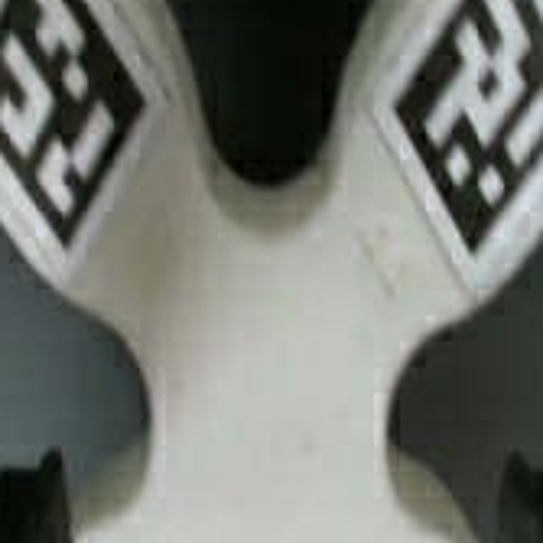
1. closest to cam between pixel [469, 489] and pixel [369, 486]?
pixel [369, 486]
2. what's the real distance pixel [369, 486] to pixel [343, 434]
0.8 cm
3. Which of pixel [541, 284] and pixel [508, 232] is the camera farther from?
pixel [541, 284]
